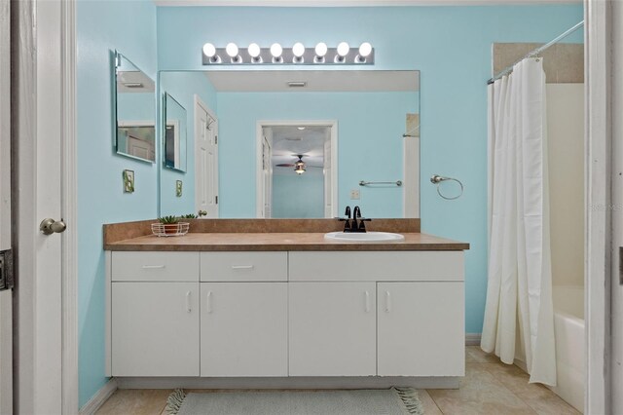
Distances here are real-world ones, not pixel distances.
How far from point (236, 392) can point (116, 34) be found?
2012 millimetres

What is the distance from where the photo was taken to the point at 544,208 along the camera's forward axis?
2020 mm

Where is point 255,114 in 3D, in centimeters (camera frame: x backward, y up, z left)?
(-250, 62, 37)

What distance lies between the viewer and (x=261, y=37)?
8.34 feet

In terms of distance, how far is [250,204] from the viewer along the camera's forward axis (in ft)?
8.25

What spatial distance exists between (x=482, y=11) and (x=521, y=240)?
61.8 inches

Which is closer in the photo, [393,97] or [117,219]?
[117,219]

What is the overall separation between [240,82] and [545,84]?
186 centimetres

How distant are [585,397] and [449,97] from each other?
7.05ft

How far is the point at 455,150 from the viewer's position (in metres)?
2.57

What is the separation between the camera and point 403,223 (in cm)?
253

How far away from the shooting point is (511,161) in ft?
7.23

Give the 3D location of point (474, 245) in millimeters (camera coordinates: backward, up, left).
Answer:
(-2598, -266, -1127)

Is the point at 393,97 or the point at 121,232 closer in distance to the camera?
the point at 121,232

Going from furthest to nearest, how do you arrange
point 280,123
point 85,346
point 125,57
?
point 280,123 > point 125,57 > point 85,346

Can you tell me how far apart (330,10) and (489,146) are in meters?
1.41

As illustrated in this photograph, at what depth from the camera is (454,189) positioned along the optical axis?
8.46ft

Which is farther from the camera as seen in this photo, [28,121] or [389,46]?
[389,46]

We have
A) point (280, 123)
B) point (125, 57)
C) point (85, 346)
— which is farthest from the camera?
point (280, 123)

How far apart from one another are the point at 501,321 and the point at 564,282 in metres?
0.58

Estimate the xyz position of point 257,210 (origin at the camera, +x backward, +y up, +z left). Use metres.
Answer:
(-2.52, -0.02, 0.36)

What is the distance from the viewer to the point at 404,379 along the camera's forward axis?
6.64 ft

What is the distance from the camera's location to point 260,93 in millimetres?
2498
